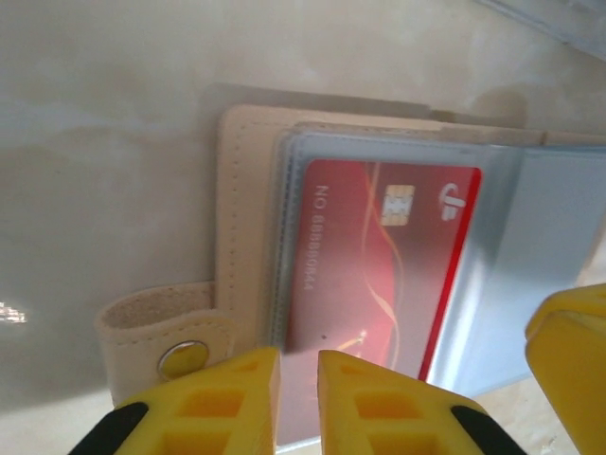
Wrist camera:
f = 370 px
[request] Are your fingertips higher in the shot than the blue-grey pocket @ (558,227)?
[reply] No.
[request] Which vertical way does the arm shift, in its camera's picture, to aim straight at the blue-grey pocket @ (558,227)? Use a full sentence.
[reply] To point right at the blue-grey pocket @ (558,227), the image-frame shift for the gripper is up.
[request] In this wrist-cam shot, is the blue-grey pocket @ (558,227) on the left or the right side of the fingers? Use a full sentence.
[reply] To reach the blue-grey pocket @ (558,227), the hand has to go right.
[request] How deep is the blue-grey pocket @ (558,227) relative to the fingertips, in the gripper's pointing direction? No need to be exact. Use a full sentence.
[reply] The axial distance from the jaws to the blue-grey pocket @ (558,227) is 5 centimeters.
